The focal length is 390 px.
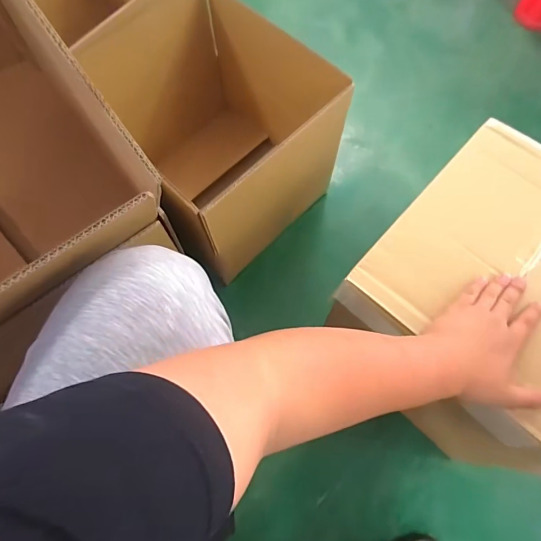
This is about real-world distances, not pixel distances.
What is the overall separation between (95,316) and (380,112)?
0.93 metres

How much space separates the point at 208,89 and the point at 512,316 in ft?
2.46

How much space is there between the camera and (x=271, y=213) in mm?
708

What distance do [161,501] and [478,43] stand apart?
4.488ft

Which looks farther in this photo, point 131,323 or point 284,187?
point 284,187

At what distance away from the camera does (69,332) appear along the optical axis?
33.9 cm

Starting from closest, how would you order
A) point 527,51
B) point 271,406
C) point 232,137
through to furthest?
point 271,406
point 232,137
point 527,51

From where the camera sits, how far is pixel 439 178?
1.791 ft

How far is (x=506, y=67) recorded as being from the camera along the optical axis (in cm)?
103.6

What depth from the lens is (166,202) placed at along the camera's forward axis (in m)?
0.52

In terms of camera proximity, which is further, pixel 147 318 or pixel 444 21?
pixel 444 21

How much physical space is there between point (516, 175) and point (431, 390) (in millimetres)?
364

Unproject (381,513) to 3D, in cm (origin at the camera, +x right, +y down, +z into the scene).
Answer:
(19.7, 42.5, 72.0)

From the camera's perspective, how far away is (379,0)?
3.744 feet

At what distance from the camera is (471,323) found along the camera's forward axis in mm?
446

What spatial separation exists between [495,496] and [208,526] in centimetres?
70.3

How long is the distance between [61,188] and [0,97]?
169mm

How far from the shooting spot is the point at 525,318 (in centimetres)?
45.5

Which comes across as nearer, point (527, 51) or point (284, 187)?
point (284, 187)

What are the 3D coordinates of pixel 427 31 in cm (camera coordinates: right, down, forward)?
(47.6, -72.9, 111.5)

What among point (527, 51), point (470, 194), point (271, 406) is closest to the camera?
point (271, 406)

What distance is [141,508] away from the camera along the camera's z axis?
0.561 ft

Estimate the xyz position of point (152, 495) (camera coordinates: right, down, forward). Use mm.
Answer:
(-51, 96, 176)
